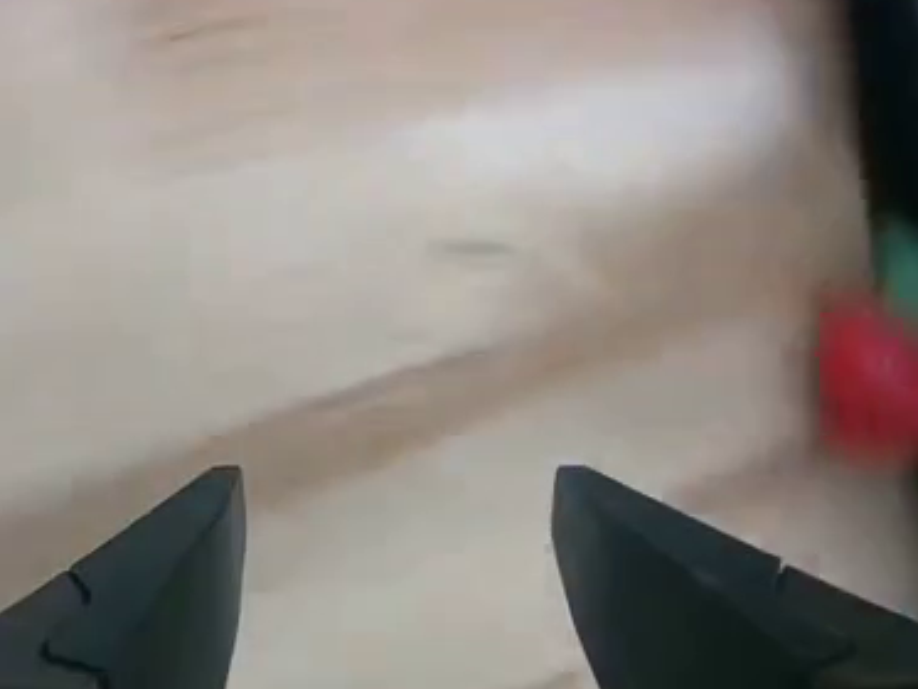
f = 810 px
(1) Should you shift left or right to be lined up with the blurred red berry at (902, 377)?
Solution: The answer is right.
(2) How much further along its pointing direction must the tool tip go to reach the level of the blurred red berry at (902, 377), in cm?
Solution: Close to 6.7 cm.
